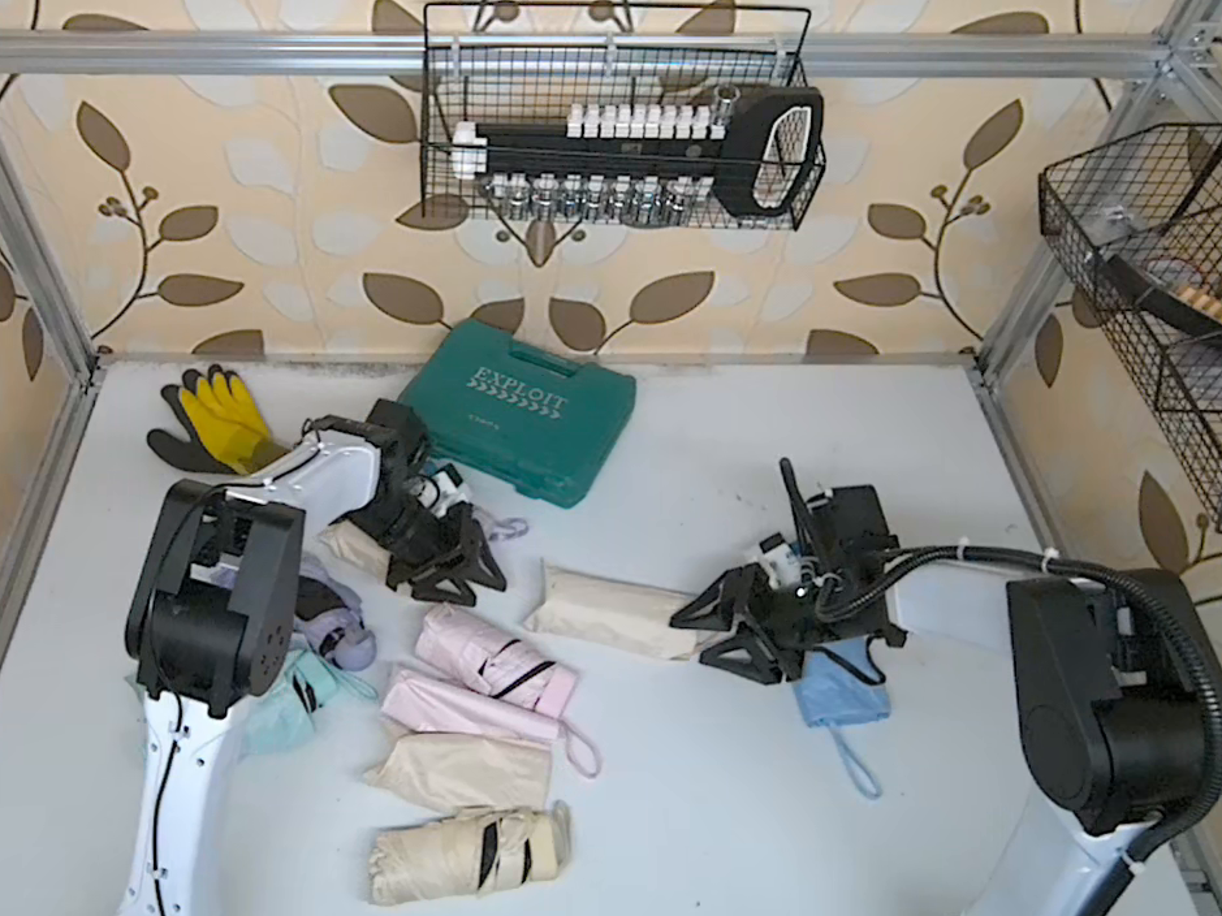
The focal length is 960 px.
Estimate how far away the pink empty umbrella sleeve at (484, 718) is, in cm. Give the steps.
Edge pixels: (381, 693), (586, 743)
Actual size ≈ 20.1 cm
Size in the image = sqrt((586 - 381)^2 + (743 - 693)^2) = 211 px
Distance from the camera = focal length * actual size / size in the image = 960 * 20.1 / 211 = 91.5 cm
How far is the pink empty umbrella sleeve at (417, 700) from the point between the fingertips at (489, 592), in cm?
14.8
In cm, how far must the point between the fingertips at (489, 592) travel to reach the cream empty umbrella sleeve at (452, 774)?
20.0
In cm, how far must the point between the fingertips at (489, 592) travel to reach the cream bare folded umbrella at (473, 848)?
27.1
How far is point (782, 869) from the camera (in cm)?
85.9
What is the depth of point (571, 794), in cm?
88.5
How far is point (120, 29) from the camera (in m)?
0.93
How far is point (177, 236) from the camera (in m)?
1.12
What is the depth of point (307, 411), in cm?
117.2
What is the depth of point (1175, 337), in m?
0.76
